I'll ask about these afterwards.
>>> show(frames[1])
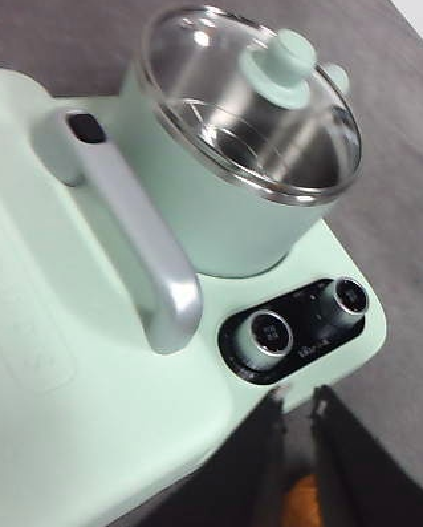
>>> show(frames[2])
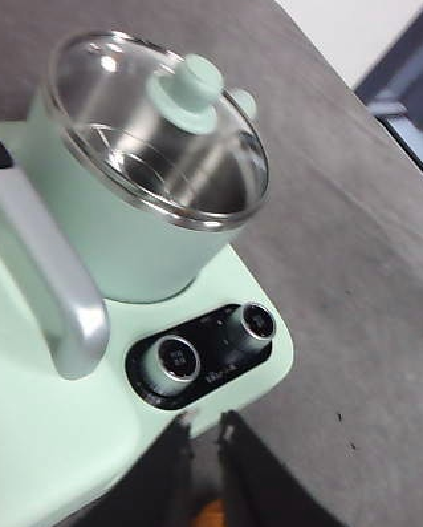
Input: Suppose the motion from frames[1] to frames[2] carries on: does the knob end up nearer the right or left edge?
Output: Left.
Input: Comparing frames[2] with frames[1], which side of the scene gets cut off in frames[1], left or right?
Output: Right.
